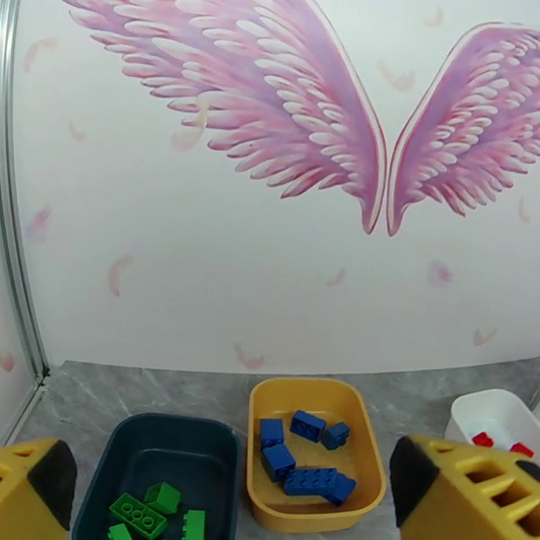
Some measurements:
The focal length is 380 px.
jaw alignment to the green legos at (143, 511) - 11.0 cm left, 32.7 cm down
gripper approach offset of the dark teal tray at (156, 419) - 26.5 cm
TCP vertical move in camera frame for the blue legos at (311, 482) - Down
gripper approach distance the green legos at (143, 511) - 14.0 cm
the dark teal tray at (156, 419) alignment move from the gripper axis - 10.4 cm left, 29.1 cm down
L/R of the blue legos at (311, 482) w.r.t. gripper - Right
